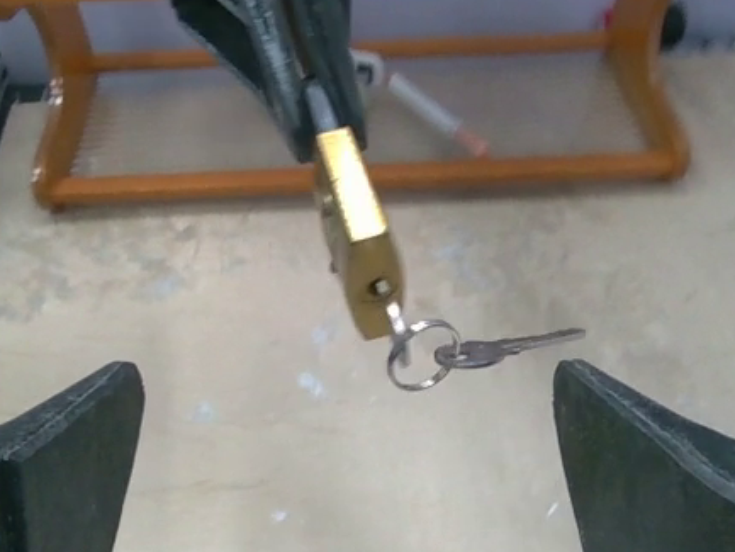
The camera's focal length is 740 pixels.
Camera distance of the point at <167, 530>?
40.3cm

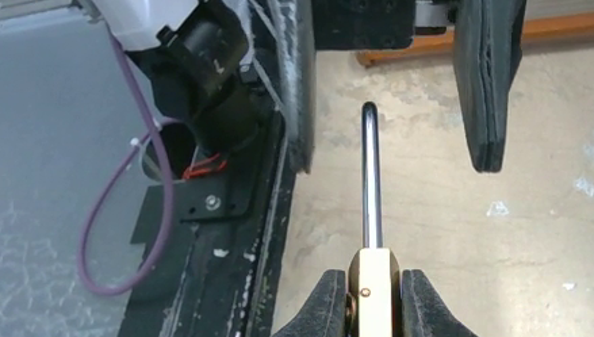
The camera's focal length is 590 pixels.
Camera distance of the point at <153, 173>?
60.8cm

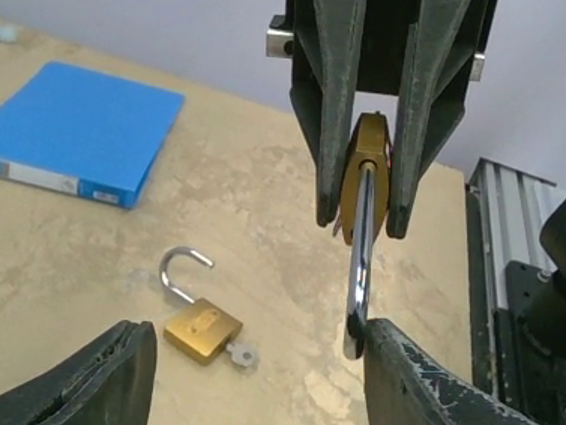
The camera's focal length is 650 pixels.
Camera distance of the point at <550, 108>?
75.6cm

